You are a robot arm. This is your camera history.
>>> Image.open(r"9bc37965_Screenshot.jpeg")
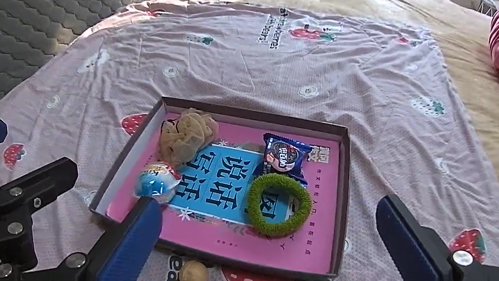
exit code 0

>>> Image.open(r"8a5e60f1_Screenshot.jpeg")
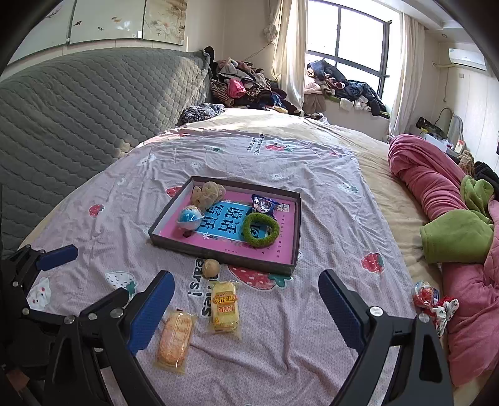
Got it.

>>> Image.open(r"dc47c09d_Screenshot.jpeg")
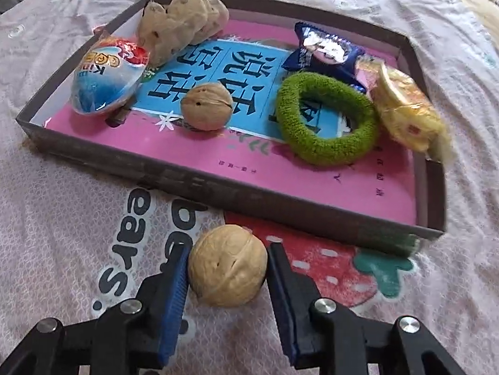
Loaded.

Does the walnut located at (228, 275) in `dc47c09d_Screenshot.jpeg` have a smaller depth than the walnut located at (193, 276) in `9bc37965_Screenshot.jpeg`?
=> Yes
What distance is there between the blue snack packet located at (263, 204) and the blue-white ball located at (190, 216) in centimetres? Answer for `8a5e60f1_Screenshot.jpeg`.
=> 17.2
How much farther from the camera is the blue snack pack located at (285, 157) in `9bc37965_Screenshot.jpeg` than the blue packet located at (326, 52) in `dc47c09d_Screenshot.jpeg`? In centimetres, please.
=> 17.2
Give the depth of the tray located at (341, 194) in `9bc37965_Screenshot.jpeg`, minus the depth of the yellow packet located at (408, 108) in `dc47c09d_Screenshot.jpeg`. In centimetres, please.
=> 21.1
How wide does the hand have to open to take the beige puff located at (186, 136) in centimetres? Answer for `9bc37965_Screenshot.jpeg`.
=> 9.6
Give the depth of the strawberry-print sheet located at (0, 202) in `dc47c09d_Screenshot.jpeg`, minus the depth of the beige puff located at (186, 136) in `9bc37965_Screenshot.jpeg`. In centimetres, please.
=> -21.8
